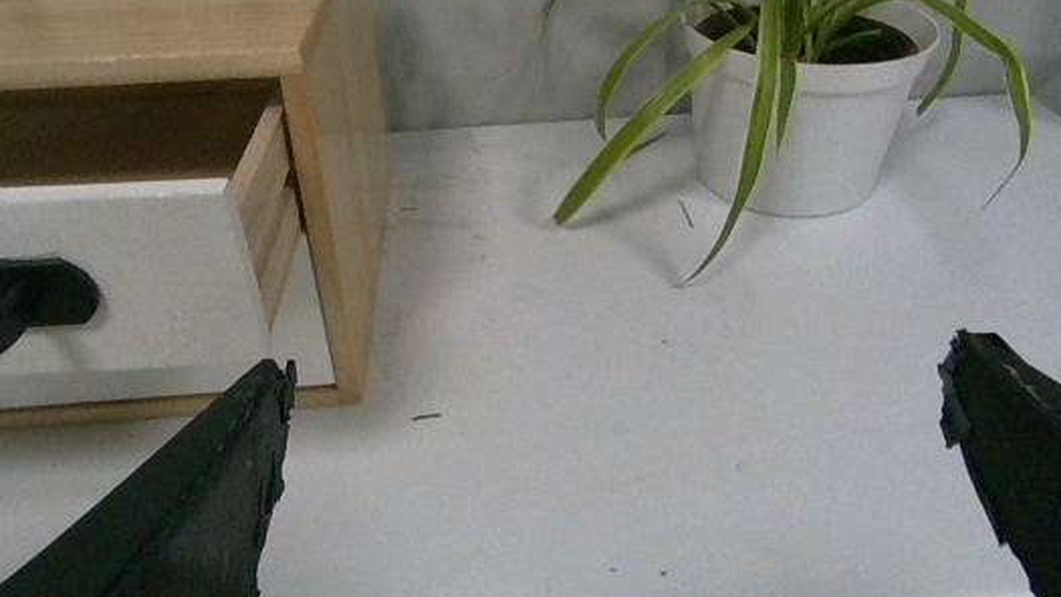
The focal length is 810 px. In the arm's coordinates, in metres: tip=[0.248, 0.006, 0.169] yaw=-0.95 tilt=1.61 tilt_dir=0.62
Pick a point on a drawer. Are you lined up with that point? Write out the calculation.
Drawer: pixel (95, 275)
Going straight down, the gripper lands: below the picture
Error right in the picture ≈ -0.160 m
Error up in the picture ≈ 0.156 m
Picture right, in the arm's axes = (cos(yaw), sin(yaw)) = (cos(-0.95), sin(-0.95)) = (0.582, -0.813)
Picture up, in the arm's axes = (-sin(yaw), cos(yaw)) = (0.813, 0.582)
Move = error right × picture right + error up × picture up = -0.160 × (0.582, -0.813) + 0.156 × (0.813, 0.582) = (0.034, 0.221) m
Goal = tip + move = (0.248, 0.006) + (0.034, 0.221) = (0.282, 0.227) m
Length of the move = √(0.034² + 0.221²) = 0.224 m
Lined up (within 0.02 m)? 0.224 ≥ 0.02, so no
